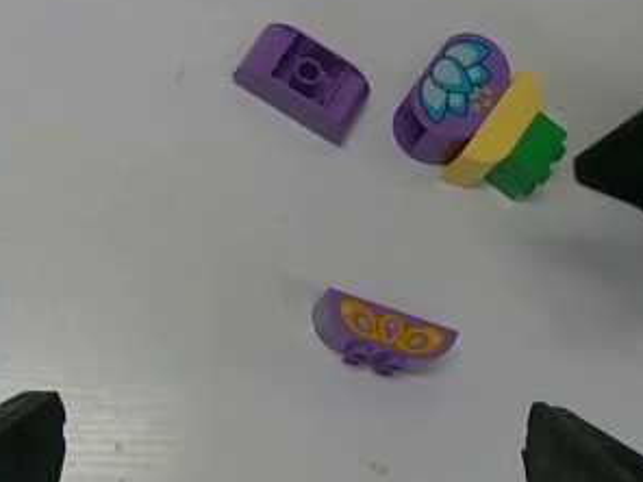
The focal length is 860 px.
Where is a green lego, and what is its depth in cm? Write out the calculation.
Location: (524, 172)
Endpoints: (504, 193), (559, 126)
Span in the image = √((559 - 504)² + (193 - 126)²) = 87 px
Real span ≈ 4.2 cm
Distance = focal length × real span / span in the image = 860 × 4.2 / 87 = 41.5 cm
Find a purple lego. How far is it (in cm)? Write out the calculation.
Location: (287, 66)
Endpoints: (253, 47), (357, 114)
Span in the image = √((357 - 253)² + (114 - 47)²) = 124 px
Real span ≈ 5.9 cm
Distance = focal length × real span / span in the image = 860 × 5.9 / 124 = 40.9 cm
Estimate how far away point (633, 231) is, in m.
0.458
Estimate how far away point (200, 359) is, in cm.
38.7
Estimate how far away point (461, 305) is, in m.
0.424
